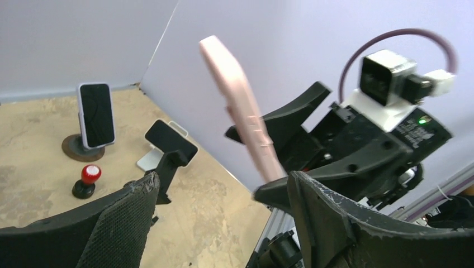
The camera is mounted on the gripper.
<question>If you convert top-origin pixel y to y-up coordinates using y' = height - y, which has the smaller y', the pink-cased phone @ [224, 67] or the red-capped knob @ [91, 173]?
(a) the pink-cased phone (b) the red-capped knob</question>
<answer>b</answer>
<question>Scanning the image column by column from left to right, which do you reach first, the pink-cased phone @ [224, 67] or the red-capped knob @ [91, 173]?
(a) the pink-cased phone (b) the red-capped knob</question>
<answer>b</answer>
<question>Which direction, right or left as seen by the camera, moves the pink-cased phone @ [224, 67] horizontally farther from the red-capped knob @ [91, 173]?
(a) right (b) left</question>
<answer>a</answer>
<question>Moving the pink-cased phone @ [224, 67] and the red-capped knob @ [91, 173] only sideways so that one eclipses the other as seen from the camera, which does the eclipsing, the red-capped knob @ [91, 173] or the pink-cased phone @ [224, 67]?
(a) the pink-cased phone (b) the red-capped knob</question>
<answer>a</answer>
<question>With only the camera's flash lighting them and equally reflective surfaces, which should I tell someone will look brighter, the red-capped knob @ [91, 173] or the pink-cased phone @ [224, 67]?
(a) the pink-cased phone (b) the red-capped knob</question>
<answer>a</answer>
